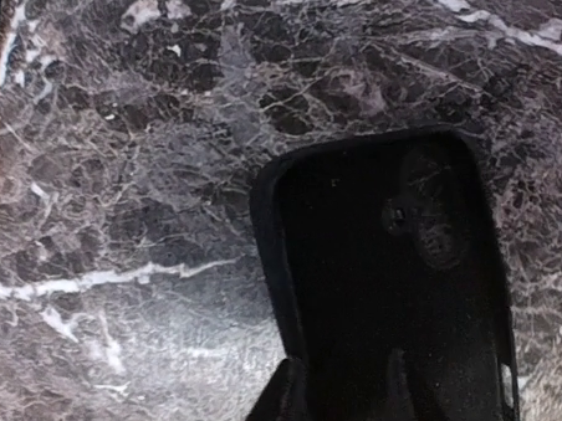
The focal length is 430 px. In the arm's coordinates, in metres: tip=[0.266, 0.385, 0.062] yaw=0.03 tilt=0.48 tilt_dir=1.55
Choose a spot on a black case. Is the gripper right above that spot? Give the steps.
Black case: at (394, 285)
Spot straight below the gripper: (344, 317)
Error right in the picture ~ 0.017 m
Error up in the picture ~ 0.010 m
Picture right, in the arm's axes = (cos(yaw), sin(yaw)) = (cos(0.03), sin(0.03)) = (1.000, 0.030)
Picture up, in the arm's axes = (-sin(yaw), cos(yaw)) = (-0.030, 1.000)
Move = error right * picture right + error up * picture up = 0.017 * (1.000, 0.030) + 0.010 * (-0.030, 1.000) = (0.017, 0.011) m
Goal = tip + move = (0.266, 0.385) + (0.017, 0.011) = (0.283, 0.396) m
Distance to move = sqrt(0.017**2 + 0.011**2) = 0.02025 m
Lined up (within 0.02 m)? 0.02025 >= 0.02, so no
